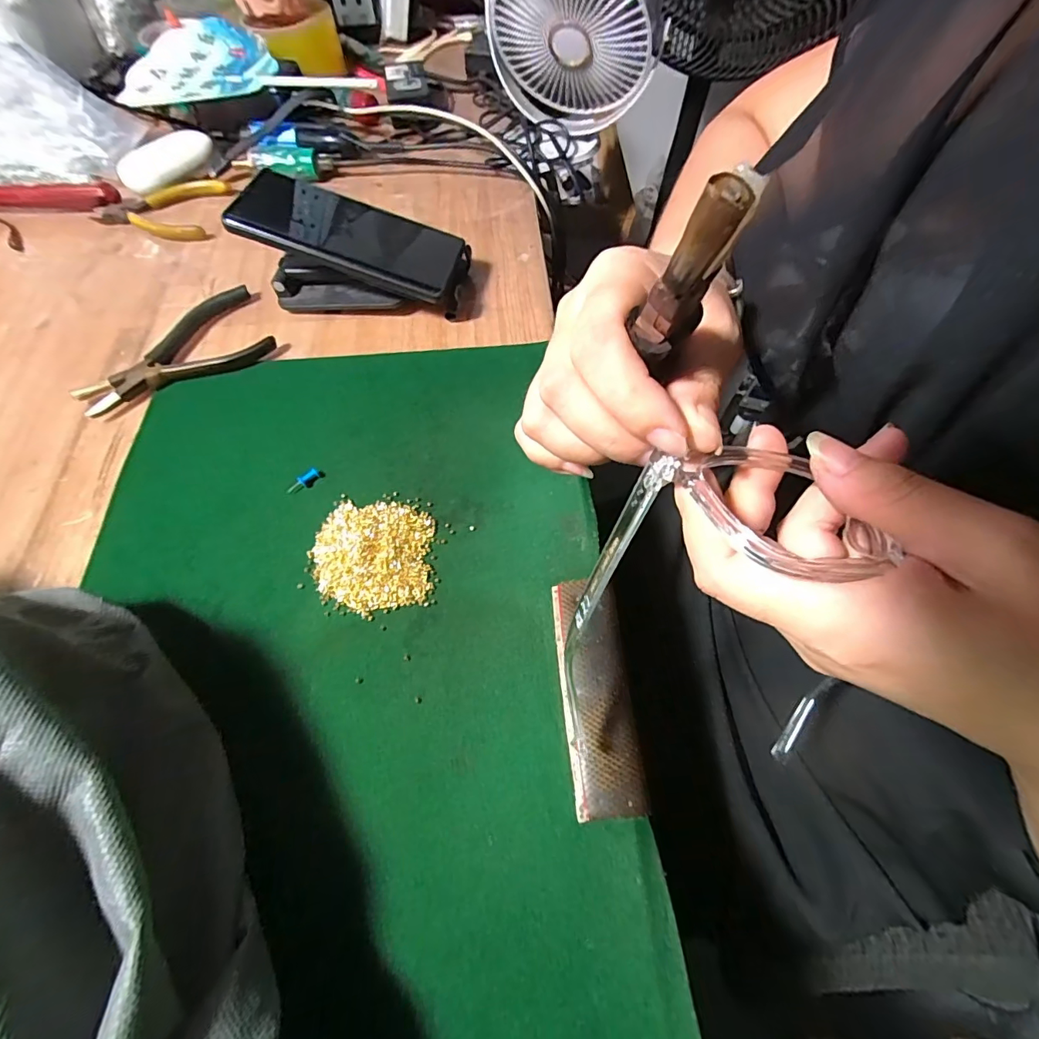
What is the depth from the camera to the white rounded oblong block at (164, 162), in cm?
46.0
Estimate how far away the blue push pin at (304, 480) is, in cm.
31.2
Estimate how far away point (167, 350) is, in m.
0.356
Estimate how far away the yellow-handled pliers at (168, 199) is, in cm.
44.9
